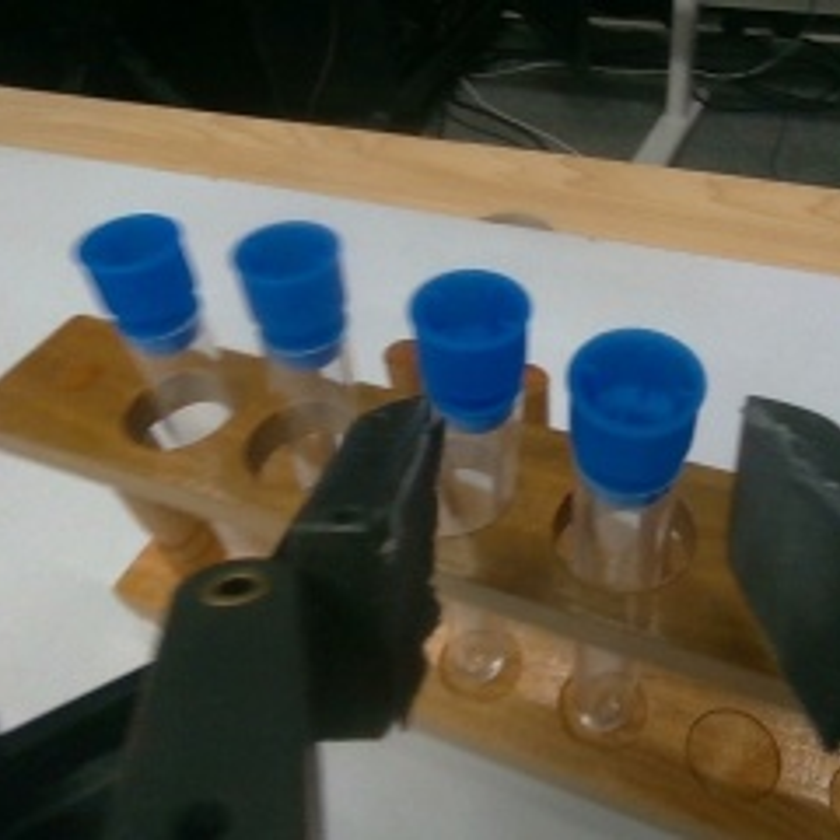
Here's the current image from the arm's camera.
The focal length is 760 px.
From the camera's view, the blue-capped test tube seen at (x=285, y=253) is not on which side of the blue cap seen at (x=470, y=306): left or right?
right

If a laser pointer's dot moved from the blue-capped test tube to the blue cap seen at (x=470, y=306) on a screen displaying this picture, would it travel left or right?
right

